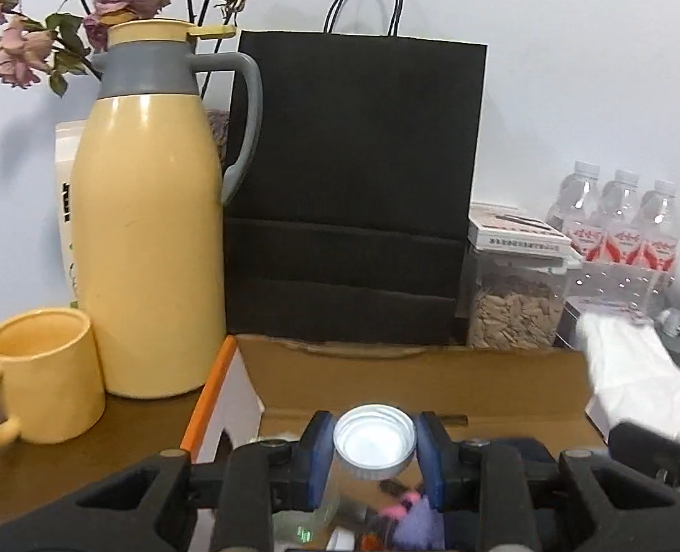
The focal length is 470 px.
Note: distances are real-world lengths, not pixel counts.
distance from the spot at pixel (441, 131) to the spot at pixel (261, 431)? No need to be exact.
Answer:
It comes to 32 cm.
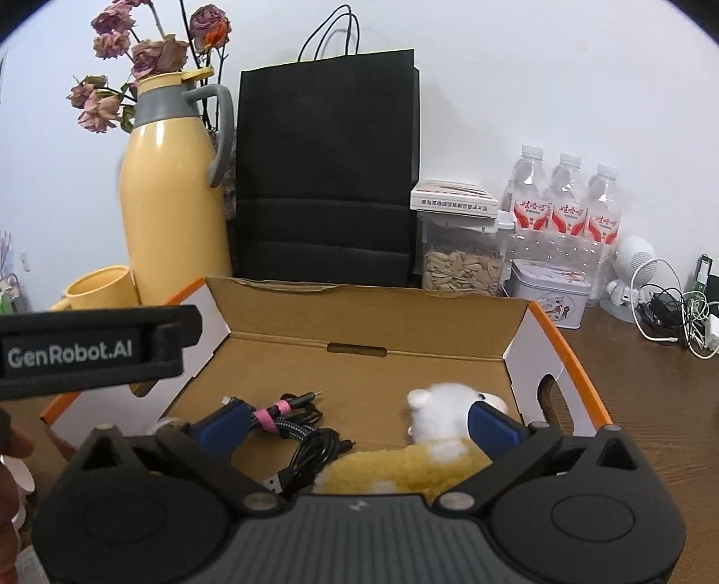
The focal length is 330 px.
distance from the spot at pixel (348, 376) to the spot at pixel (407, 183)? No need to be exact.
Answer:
It comes to 24 cm.
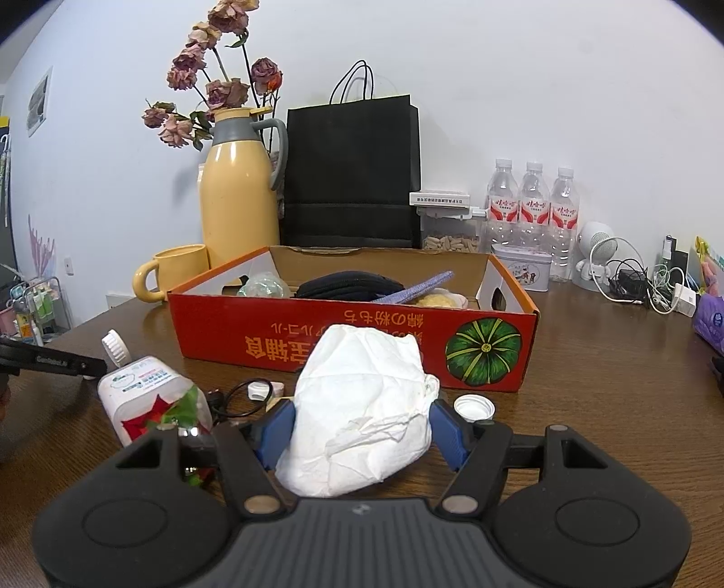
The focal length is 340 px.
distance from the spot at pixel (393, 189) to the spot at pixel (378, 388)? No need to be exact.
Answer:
It comes to 49 cm.
